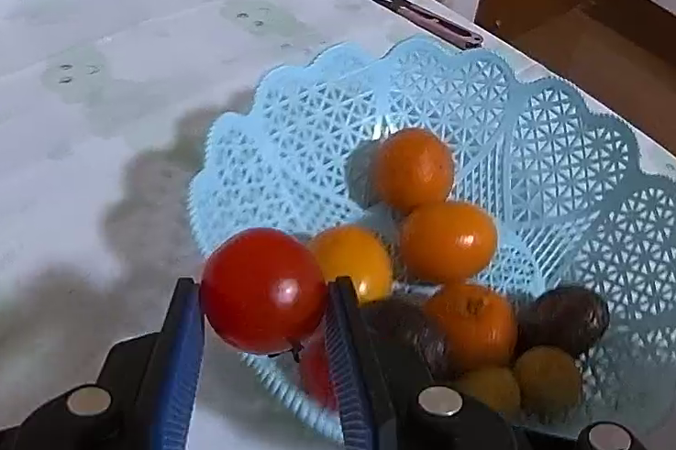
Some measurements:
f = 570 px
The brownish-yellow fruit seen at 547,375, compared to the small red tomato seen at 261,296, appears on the right side in the image.
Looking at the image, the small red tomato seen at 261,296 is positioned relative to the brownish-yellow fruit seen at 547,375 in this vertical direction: up.
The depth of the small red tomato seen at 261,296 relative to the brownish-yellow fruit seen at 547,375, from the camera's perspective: closer.
